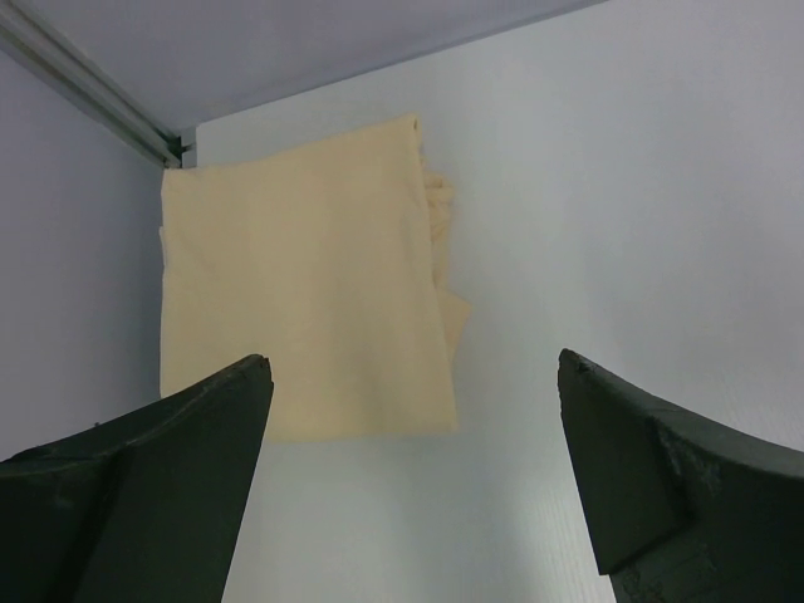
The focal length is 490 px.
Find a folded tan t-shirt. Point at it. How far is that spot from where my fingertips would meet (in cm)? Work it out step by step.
Where the fingertips would meet: at (411, 365), depth ~ 14.9 cm
Folded tan t-shirt: at (302, 302), depth ~ 39.7 cm
Forward = object depth - fingertip depth = 39.7 - 14.9 = 24.8 cm
Right of the fingertips ~ -8.7 cm
Down from the fingertips ~ -1.9 cm
Straight-line distance = sqrt(forward**2 + right**2 + down**2) = sqrt(24.8**2 + (-8.7)**2 + (-1.9)**2) = 26.4 cm
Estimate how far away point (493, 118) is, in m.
0.458
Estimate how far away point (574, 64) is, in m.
0.456
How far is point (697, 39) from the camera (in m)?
0.438
